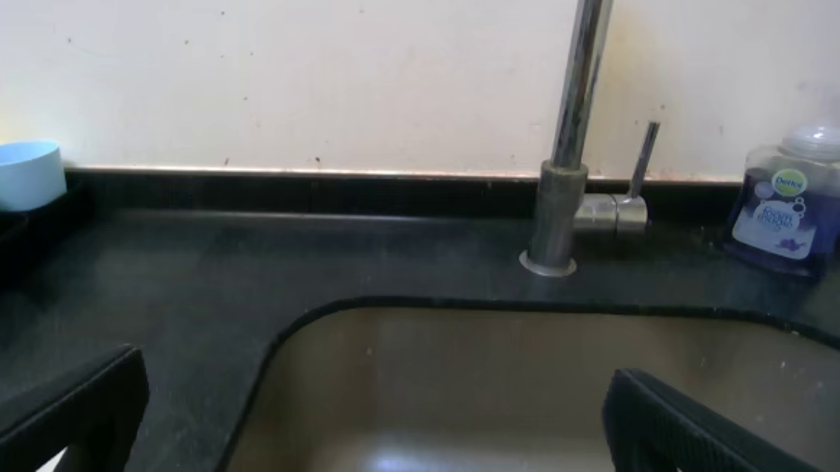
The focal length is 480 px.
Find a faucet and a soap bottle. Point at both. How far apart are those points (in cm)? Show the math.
Faucet: pixel (568, 210), depth ≈ 42.5 cm
Soap bottle: pixel (784, 224), depth ≈ 45.1 cm
Offset across the image ≈ 21.9 cm
Depth offset = 45.1 - 42.5 = 2.6 cm
Distance = √(offset across the image² + depth offset²) = √(21.9² + 2.6²) = 22.1 cm
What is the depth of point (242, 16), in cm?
47.8
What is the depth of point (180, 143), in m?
0.54
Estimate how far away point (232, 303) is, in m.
0.40
